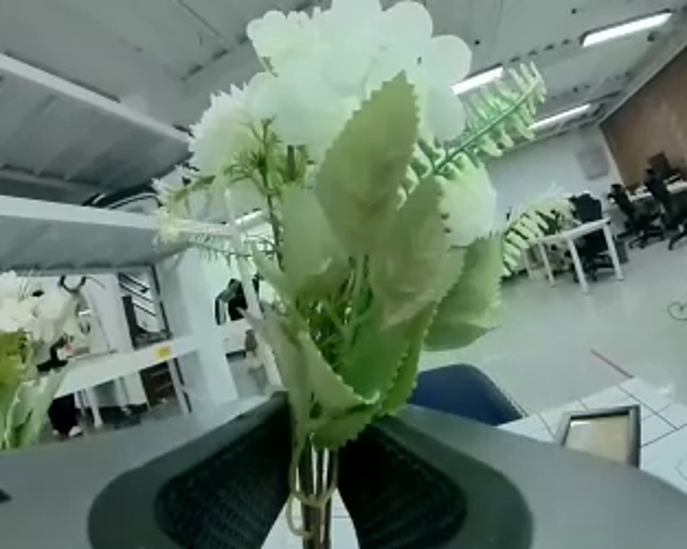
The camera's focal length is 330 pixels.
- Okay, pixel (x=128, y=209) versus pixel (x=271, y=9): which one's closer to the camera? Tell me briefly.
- Pixel (x=128, y=209) and pixel (x=271, y=9) differ in depth, and the closer of them is pixel (x=128, y=209).
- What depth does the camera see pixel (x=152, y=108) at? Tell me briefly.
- In camera coordinates, pixel (x=152, y=108) has a depth of 6.2ft.
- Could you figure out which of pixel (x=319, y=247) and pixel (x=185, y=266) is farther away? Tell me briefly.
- Measured from the camera, the farther of pixel (x=319, y=247) and pixel (x=185, y=266) is pixel (x=185, y=266).
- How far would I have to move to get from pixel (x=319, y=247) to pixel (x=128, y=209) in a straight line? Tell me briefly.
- The direct distance between pixel (x=319, y=247) and pixel (x=128, y=209) works out to 4.8ft.
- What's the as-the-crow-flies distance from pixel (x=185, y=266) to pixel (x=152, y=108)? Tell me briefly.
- The straight-line distance between pixel (x=185, y=266) and pixel (x=152, y=108) is 4.0ft.
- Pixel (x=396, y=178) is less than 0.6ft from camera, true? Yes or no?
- yes
